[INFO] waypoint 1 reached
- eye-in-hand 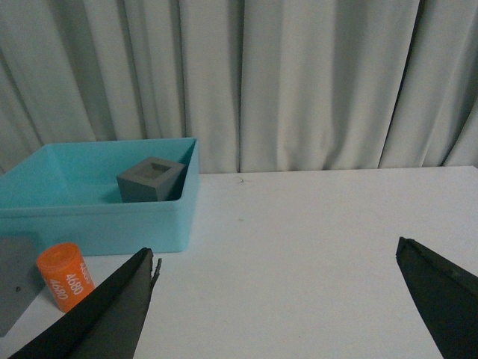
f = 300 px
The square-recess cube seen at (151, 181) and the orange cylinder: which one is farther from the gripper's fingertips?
The square-recess cube
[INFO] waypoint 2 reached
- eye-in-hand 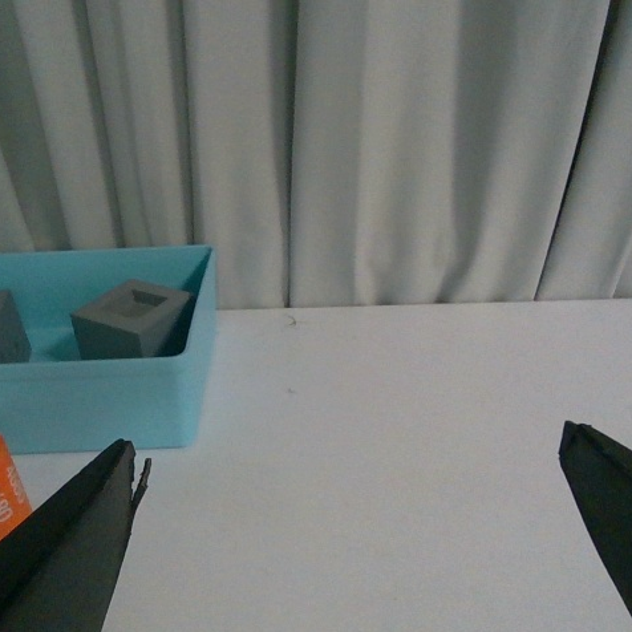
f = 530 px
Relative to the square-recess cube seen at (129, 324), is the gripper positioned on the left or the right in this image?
Right
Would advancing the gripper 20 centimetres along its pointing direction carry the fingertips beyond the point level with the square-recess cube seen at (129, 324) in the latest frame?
No
